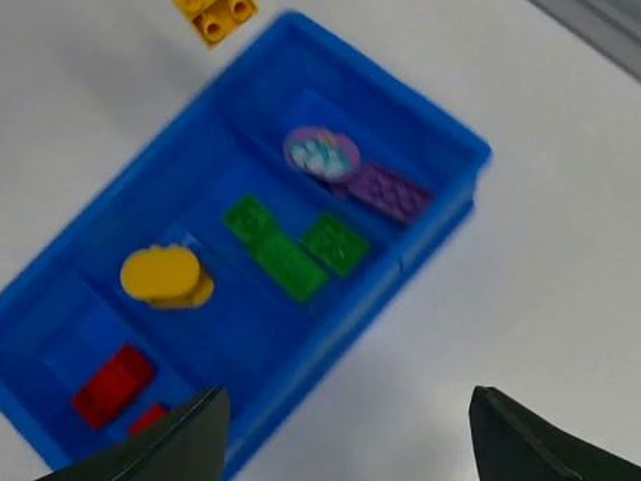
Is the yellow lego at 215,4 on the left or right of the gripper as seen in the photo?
Confirmed: left.

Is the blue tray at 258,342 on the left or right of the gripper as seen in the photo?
Confirmed: left.

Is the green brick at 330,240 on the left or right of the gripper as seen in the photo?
Confirmed: left.

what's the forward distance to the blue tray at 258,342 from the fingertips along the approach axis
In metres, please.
Estimated 0.190 m.

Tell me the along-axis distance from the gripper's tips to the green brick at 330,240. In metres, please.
Approximately 0.245 m.

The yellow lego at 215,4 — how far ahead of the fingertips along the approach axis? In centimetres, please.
Close to 22.4 cm.

